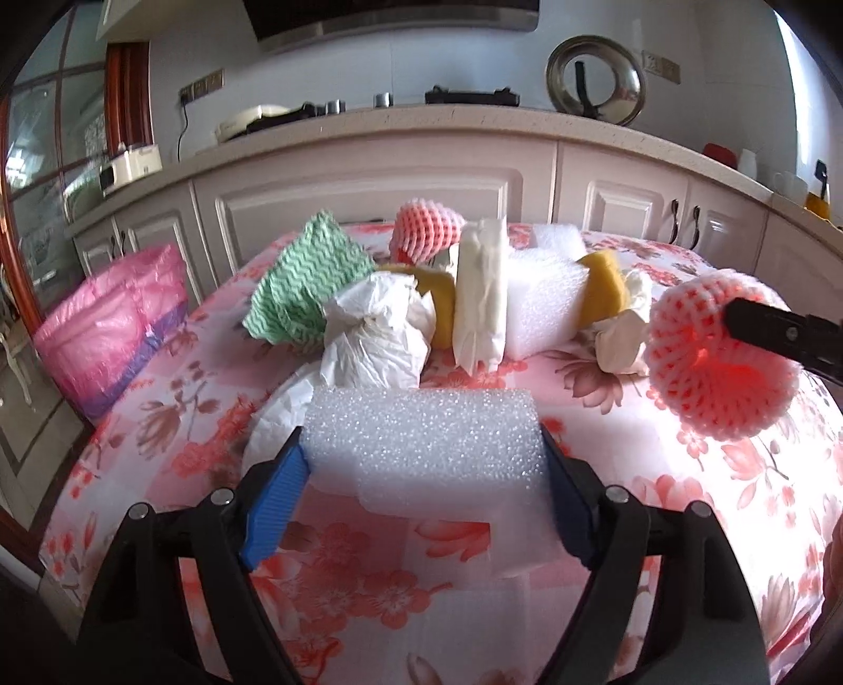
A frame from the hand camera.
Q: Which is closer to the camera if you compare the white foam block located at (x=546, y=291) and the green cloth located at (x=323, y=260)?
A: That's the white foam block.
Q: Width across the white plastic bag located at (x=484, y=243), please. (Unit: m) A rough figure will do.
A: The white plastic bag located at (x=484, y=243): about 0.03 m.
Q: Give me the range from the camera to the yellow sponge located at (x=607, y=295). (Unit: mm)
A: It's 205 mm away.
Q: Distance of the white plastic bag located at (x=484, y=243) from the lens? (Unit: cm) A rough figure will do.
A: Estimated at 18 cm.
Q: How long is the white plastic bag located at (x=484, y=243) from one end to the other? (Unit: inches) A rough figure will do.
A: About 3 in.
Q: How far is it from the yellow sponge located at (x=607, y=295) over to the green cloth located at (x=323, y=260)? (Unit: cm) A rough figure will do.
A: Looks like 22 cm.
